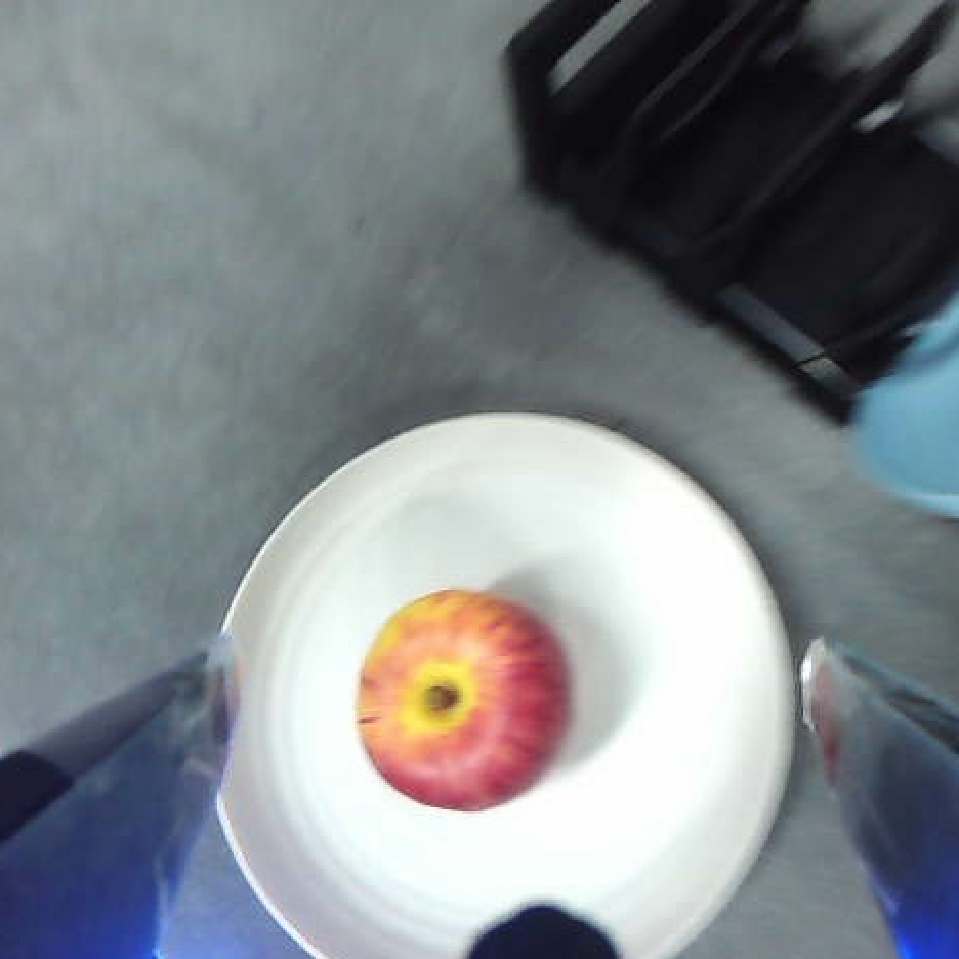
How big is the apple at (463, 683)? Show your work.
Physical span ~ 6.5 cm
Edges: (463, 591), (463, 808)
Span in the image = 808 - 591 = 217 px
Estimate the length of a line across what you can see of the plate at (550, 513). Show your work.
Physical span ~ 17.3 cm
Edges: (506, 414), (506, 914)
Span in the image = 914 - 414 = 500 px
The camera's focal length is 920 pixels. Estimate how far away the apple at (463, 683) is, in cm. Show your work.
Distance = focal length * physical span / span in the image = 920 * 6.5 / 217 = 27.6 cm
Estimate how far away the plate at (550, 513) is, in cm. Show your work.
Distance = focal length * physical span / span in the image = 920 * 17.3 / 500 = 31.8 cm
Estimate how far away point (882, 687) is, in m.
0.116
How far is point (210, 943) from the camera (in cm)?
32.6
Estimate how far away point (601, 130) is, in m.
0.360
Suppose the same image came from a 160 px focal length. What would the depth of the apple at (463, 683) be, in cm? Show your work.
Distance = focal length * physical span / span in the image = 160 * 6.5 / 217 = 4.8 cm
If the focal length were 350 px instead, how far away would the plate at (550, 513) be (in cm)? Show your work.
Distance = focal length * physical span / span in the image = 350 * 17.3 / 500 = 12.1 cm
